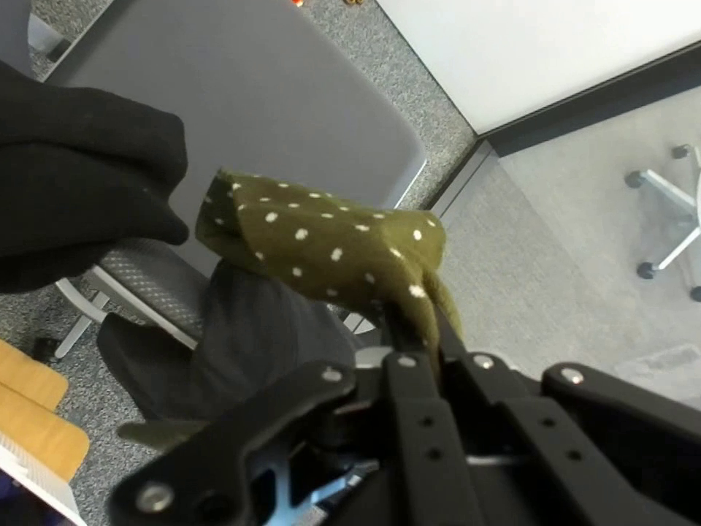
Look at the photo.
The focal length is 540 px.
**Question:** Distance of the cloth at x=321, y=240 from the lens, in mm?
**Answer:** around 162 millimetres

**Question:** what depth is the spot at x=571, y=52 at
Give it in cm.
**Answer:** around 155.9 centimetres

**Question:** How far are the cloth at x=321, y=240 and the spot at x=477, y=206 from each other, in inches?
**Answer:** around 73.9 inches

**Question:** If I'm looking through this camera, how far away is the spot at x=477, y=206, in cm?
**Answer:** around 197.0 centimetres

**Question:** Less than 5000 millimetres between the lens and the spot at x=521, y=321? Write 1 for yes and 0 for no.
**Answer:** 1

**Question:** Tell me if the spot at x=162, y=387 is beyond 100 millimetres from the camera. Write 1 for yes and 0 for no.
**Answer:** 1

